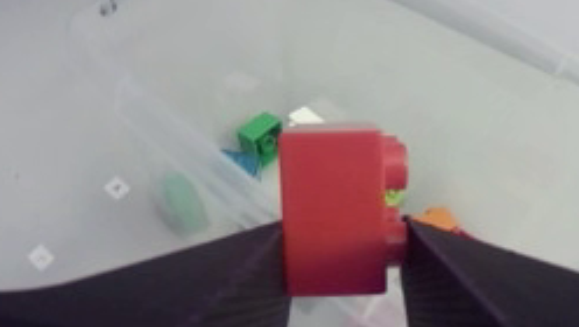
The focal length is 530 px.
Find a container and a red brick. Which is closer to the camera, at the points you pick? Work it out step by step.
Container: pixel (472, 26), depth ≈ 30.7 cm
Red brick: pixel (339, 206), depth ≈ 9.3 cm
Compare the depths: 9.3 < 30.7
Closer to the camera: red brick
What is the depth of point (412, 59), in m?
0.341
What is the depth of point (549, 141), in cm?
30.1
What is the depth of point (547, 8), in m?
0.535
